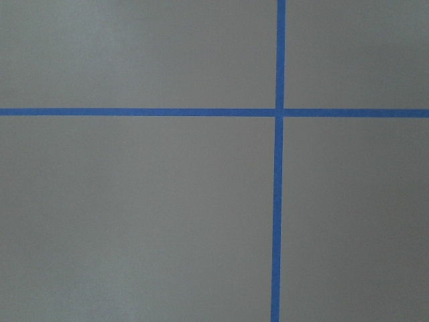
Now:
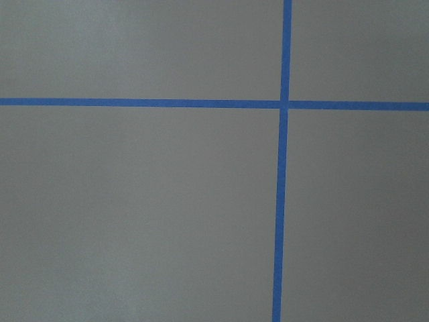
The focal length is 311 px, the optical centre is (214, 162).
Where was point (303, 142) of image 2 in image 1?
[298, 149]
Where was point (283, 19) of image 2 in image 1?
[277, 29]
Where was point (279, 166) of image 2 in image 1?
[274, 173]
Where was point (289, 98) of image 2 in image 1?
[285, 107]
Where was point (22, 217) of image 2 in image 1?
[22, 226]
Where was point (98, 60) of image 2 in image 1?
[95, 70]
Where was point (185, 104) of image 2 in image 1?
[181, 113]
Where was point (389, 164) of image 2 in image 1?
[383, 170]
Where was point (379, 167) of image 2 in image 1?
[373, 173]
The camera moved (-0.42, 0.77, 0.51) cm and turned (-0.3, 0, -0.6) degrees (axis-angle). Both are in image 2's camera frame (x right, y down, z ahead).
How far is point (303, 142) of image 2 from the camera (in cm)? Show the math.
Match in image 1: (298, 149)
Lens distortion: small
Corrected for the turn = (298, 149) rotated by (0.3, 0, 0.6) degrees = (298, 148)
Parallax in y = 148 − 142 = 6 px, too small to triangulate
Estimated depth ≈ 37.3 cm
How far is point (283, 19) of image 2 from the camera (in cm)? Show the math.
Match in image 1: (277, 29)
Lens distortion: small
Corrected for the turn = (277, 29) rotated by (0.3, 0, 0.6) degrees = (279, 28)
Parallax in y = 28 − 19 = 9 px, too small to triangulate
Estimated depth ≈ 37.6 cm
